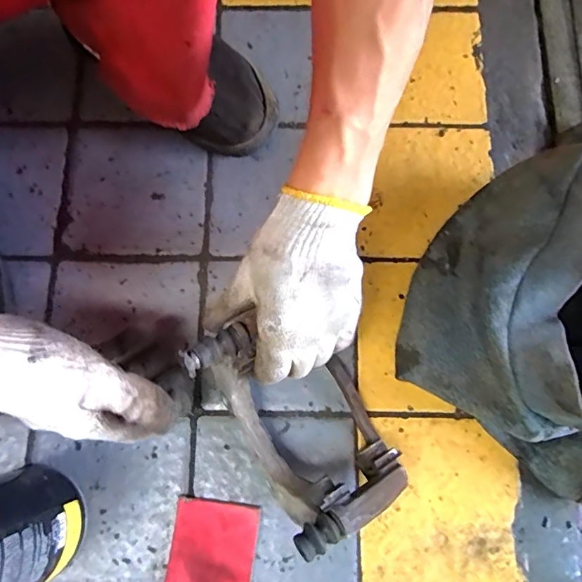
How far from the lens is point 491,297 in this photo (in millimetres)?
400

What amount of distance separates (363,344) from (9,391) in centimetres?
30.0

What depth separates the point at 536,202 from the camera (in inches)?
15.55

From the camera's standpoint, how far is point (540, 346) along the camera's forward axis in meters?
0.39

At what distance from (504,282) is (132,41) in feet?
1.16

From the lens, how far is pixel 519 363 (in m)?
0.39

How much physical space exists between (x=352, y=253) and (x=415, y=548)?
27.1 centimetres

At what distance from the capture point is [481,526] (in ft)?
1.41

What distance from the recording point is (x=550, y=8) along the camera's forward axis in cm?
58.7

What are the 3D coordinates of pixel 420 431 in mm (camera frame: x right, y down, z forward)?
(122, 133, 450)

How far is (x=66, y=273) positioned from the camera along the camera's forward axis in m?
0.49

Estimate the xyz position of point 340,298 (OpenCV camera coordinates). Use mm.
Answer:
(39, 6, 376)

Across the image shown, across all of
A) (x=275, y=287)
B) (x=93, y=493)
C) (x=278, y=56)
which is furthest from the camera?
(x=278, y=56)

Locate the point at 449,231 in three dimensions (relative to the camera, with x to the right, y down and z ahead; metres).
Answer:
(0.145, -0.054, 0.437)

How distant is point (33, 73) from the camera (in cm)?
83.6

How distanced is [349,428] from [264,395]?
0.282 feet

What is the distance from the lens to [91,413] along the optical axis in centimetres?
33.5

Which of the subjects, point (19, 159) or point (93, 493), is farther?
point (19, 159)

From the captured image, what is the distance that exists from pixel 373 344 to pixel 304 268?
0.495ft

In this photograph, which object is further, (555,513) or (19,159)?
(19,159)

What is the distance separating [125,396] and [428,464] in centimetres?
28.0

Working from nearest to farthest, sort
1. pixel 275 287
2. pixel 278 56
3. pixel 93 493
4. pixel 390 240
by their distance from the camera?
1. pixel 275 287
2. pixel 93 493
3. pixel 390 240
4. pixel 278 56

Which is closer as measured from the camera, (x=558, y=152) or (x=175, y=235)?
(x=558, y=152)
